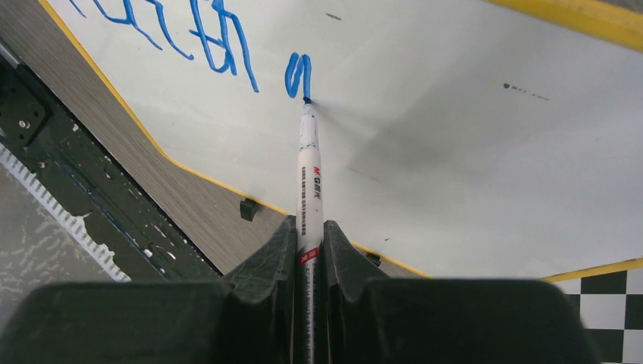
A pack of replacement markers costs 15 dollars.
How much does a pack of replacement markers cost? 15 dollars
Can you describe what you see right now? Your black gripper is holding a white marker against a white board with a yellow edge, where some handwriting has been drawn.
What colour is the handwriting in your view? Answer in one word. Blue
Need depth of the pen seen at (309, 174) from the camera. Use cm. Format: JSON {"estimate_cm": 12.8}
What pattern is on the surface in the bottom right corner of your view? It has a black and white checkerboard pattern.
